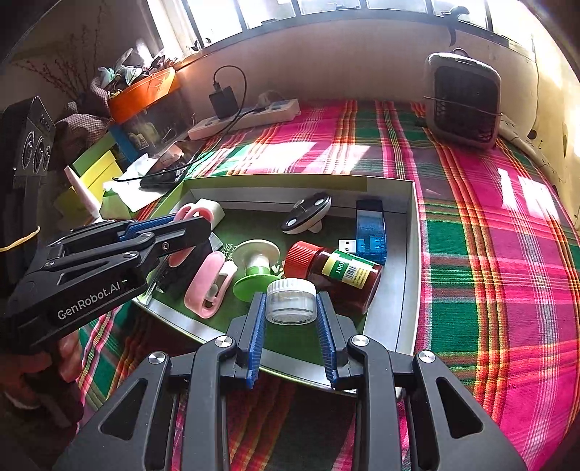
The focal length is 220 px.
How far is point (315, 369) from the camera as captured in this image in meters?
0.116

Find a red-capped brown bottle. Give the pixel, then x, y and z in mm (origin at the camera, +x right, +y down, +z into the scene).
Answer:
[337, 268], at (27, 14, 121)

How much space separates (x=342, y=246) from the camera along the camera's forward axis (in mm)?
156

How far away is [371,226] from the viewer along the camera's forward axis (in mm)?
152

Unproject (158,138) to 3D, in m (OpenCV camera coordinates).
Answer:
(-0.361, -0.291, 0.496)

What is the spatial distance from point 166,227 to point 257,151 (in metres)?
0.230

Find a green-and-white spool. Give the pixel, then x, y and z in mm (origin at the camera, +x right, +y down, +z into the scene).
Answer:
(256, 268), at (-21, 16, 141)

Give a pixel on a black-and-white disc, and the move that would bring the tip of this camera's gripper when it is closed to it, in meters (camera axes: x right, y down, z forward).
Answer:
[308,214], offset (0.014, -0.058, 0.034)

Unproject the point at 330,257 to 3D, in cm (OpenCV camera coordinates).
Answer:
(2.4, 0.8, 12.6)

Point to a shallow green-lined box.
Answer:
(408, 275)

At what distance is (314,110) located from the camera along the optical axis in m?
0.388

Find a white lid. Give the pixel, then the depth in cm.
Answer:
(291, 286), 11.2 cm

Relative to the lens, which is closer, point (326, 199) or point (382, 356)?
point (382, 356)

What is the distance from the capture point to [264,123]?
387 millimetres

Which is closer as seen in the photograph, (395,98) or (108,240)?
(108,240)

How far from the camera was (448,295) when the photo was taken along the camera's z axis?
12.1 centimetres

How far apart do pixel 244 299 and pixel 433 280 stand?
0.133m

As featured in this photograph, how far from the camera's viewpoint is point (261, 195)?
20.8 centimetres

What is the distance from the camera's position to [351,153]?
0.253 metres

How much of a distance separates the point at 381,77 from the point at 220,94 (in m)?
0.340

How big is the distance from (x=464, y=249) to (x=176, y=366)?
0.659 ft
